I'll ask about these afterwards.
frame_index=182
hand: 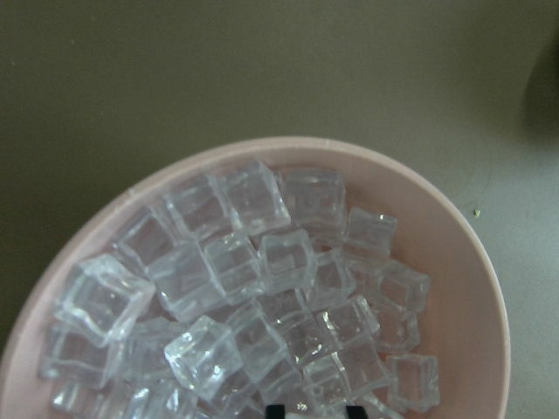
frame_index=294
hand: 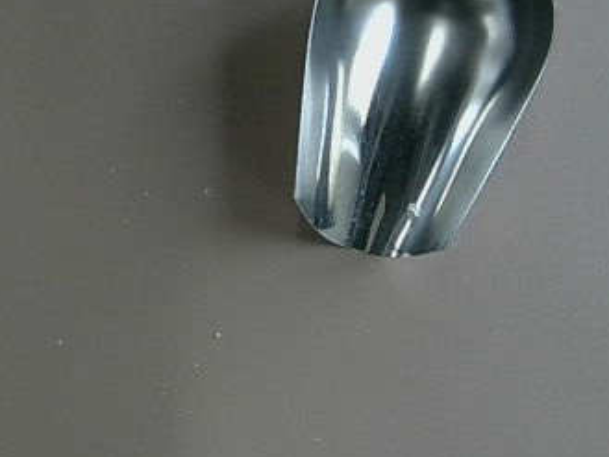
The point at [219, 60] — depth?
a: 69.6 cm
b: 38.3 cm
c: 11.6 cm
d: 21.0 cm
b
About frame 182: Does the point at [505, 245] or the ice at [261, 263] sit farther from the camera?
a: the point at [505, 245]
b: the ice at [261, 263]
a
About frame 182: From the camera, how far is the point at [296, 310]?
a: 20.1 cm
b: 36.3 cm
a
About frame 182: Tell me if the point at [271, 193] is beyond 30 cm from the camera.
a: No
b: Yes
a
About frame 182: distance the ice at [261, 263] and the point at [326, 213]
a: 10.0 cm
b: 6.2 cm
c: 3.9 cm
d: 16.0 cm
c
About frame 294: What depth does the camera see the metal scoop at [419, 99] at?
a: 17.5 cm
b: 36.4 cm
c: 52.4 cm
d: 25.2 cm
b
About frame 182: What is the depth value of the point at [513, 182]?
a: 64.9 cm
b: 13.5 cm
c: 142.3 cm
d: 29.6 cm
d
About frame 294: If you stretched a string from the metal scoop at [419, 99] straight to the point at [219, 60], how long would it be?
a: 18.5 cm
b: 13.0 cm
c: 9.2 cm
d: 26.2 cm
c
